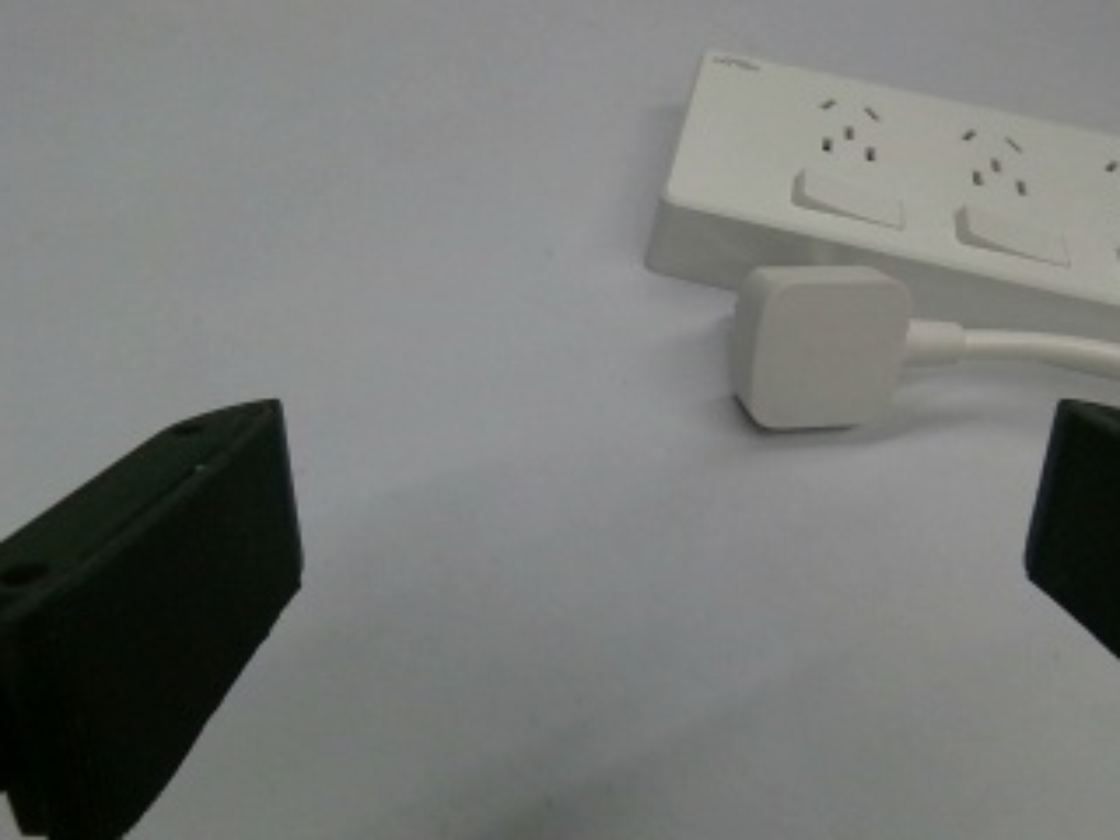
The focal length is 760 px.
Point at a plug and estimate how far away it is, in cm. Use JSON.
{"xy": [820, 323], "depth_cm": 16.6}
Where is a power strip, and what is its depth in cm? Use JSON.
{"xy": [1051, 229], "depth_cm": 20.6}
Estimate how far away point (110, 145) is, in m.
0.223
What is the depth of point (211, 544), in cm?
7.3
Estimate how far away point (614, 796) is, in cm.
13.1
